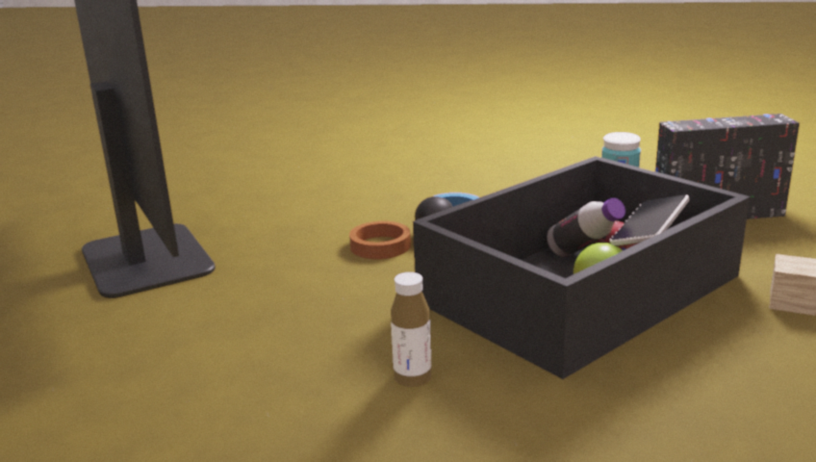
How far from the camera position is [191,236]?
133.2cm

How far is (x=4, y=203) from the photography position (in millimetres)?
1540

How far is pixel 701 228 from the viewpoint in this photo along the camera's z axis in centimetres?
103.8

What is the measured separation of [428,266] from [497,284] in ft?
0.414

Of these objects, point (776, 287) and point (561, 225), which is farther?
point (561, 225)

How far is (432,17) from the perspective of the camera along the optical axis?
11.341 feet

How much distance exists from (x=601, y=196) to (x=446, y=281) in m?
0.369

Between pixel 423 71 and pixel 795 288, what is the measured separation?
160.7cm

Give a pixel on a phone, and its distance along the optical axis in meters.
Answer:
[650, 219], 1.092 meters

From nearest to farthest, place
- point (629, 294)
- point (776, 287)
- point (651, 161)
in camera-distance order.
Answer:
point (629, 294) < point (776, 287) < point (651, 161)

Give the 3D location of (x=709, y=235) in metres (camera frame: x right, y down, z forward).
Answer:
(0.394, 0.006, 1.057)

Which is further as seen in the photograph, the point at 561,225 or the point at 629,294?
the point at 561,225

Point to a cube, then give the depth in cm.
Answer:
[794, 285], 103.4 cm

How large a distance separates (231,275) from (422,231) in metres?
0.331

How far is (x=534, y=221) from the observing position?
1212 millimetres

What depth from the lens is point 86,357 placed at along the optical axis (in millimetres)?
1013

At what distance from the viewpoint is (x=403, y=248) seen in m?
1.257

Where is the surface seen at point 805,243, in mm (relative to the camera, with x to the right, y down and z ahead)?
(609, 18, 1239)

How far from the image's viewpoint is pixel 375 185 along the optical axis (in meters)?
1.553
